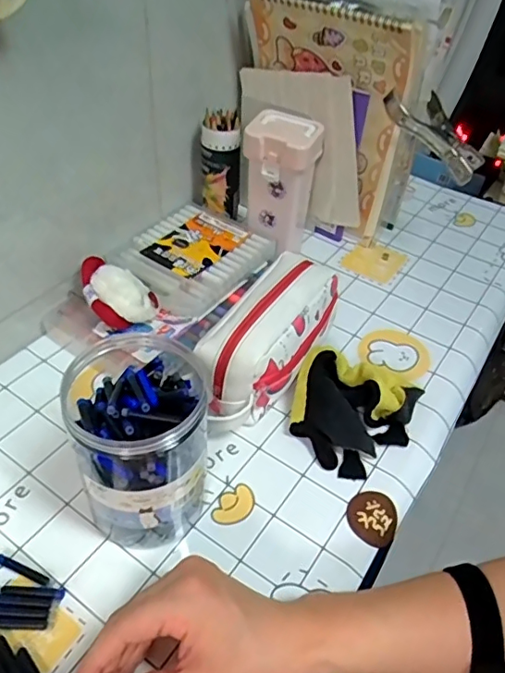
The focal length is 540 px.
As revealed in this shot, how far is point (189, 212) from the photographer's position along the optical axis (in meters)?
0.711

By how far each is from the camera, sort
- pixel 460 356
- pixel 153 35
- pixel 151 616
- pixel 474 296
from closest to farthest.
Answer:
1. pixel 151 616
2. pixel 153 35
3. pixel 460 356
4. pixel 474 296

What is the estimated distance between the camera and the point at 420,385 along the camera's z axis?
584 millimetres

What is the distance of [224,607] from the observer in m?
0.333

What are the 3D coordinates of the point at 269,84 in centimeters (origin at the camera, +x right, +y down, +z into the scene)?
(2.1, -31.6, 67.8)

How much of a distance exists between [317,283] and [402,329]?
5.79 inches

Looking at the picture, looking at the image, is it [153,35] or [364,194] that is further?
[364,194]

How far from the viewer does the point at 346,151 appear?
680 millimetres

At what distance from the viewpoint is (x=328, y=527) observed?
46.2 cm

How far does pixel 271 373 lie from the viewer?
1.632 feet

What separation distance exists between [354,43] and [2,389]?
52.5 centimetres

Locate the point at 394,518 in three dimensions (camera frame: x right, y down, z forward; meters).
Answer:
(0.125, 0.160, 0.477)

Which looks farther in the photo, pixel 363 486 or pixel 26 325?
pixel 26 325

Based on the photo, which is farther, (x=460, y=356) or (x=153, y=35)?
(x=460, y=356)

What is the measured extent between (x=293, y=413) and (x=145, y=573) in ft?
0.647

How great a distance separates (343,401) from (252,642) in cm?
25.0

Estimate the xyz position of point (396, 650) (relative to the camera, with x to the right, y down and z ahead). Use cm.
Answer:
(9.1, 19.9, 34.2)

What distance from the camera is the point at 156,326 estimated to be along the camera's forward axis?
58.9cm

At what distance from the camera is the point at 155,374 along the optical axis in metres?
0.412

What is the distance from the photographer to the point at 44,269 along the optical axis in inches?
22.23

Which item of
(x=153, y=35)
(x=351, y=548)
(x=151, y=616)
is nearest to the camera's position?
(x=151, y=616)

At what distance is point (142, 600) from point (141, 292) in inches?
12.21
